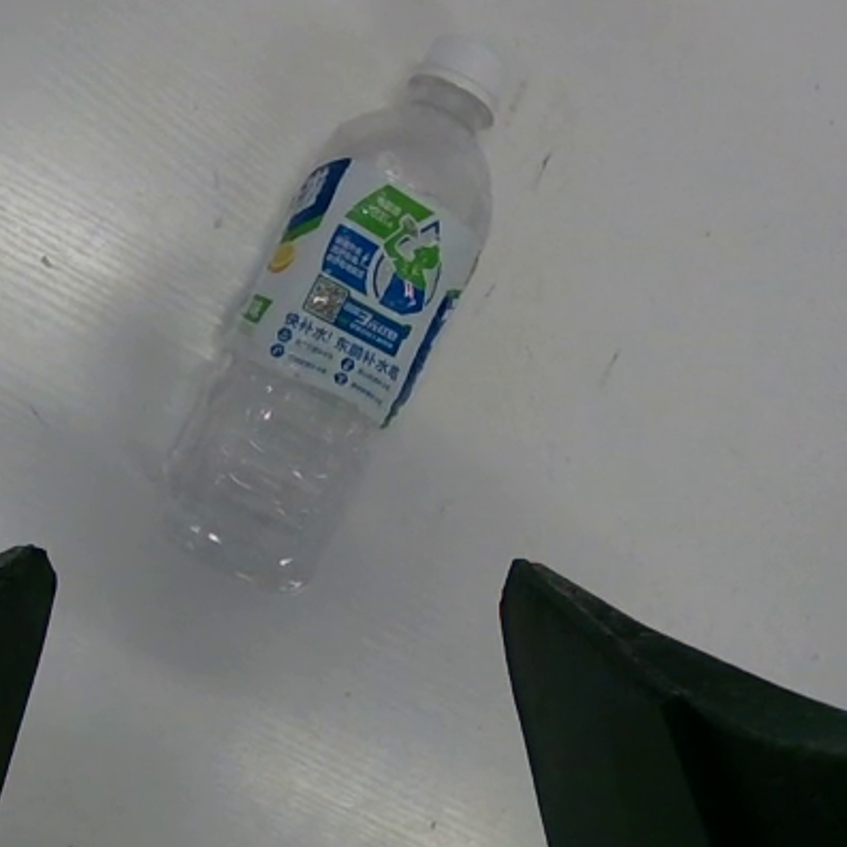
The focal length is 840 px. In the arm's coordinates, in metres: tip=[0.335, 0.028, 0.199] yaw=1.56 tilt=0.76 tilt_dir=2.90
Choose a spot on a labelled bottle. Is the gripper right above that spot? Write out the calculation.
Labelled bottle: pixel (365, 274)
Where the gripper would land: (206, 470)
Gap right in the image ≈ 0.049 m
Gap up in the image ≈ 0.063 m
Image right, in the arm's axes = (cos(yaw), sin(yaw)) = (cos(1.56), sin(1.56)) = (0.011, 1.000)
Image up, in the arm's axes = (-sin(yaw), cos(yaw)) = (-1.000, 0.011)
Move = gap right * image right + gap up * image up = 0.049 * (0.011, 1.000) + 0.063 * (-1.000, 0.011) = (-0.062, 0.050) m
Target = tip + move = (0.335, 0.028) + (-0.062, 0.050) = (0.273, 0.078) m
Length of the move = sqrt((-0.062)^2 + 0.050^2) = 0.080 m
Lined up (within 0.02 m)? 0.080 >= 0.02, so no
